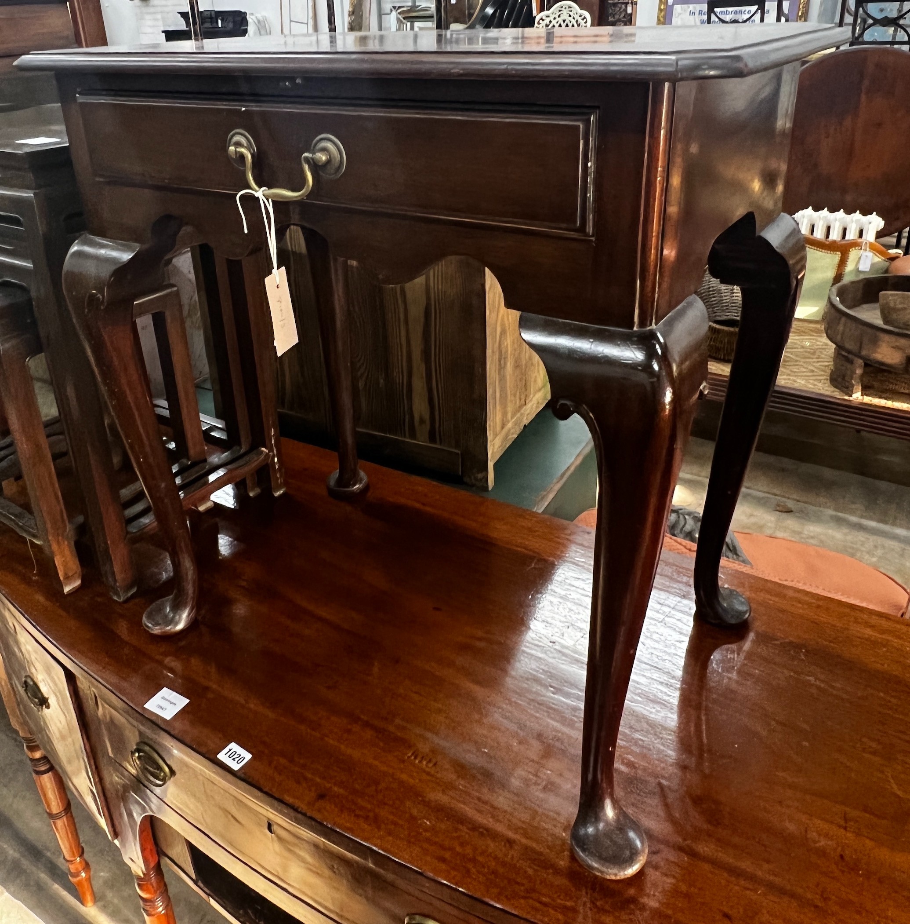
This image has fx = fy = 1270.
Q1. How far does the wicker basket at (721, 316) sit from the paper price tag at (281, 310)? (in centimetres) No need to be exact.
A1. About 145 centimetres.

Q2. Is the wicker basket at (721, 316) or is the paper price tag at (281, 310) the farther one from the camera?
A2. The wicker basket.

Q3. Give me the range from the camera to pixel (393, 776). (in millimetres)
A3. About 1241 millimetres.

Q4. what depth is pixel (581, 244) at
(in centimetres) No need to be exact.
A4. About 102 centimetres.

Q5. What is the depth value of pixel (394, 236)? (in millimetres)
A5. About 1130 millimetres.

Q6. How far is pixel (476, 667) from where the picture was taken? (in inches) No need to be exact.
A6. About 54 inches.

